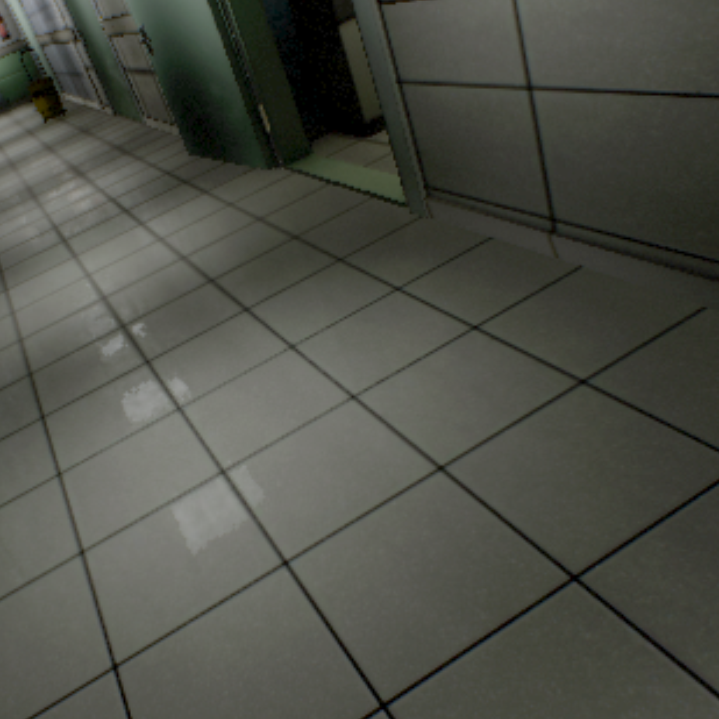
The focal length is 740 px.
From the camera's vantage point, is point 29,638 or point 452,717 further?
point 29,638

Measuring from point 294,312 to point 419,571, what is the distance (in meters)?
1.56

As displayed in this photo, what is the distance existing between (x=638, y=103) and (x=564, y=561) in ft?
4.34

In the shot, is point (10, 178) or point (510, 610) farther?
point (10, 178)

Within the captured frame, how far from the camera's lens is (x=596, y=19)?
2212mm

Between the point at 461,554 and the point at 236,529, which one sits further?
the point at 236,529

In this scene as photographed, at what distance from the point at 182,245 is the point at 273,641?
2989mm

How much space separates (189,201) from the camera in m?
5.01

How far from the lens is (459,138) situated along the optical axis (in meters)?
3.08

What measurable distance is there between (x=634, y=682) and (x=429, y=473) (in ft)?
2.48

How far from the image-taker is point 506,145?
9.34 ft

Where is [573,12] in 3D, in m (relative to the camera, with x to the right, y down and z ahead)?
(0.61, -1.01, 2.27)

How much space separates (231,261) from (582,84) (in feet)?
6.63

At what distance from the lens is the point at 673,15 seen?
2010mm

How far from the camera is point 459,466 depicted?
2.10 meters

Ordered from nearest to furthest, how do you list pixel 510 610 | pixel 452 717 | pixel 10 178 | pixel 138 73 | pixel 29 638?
pixel 452 717, pixel 510 610, pixel 29 638, pixel 138 73, pixel 10 178

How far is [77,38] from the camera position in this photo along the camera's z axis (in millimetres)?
8934

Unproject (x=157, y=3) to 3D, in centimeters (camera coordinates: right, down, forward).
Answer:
(-141, -246, 495)

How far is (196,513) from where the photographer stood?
7.31 feet

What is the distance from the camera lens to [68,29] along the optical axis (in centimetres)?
902

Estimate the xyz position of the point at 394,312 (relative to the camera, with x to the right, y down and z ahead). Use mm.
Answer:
(115, -181, 2910)

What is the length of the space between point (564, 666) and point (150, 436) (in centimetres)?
165

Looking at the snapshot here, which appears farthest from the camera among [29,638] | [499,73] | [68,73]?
[68,73]
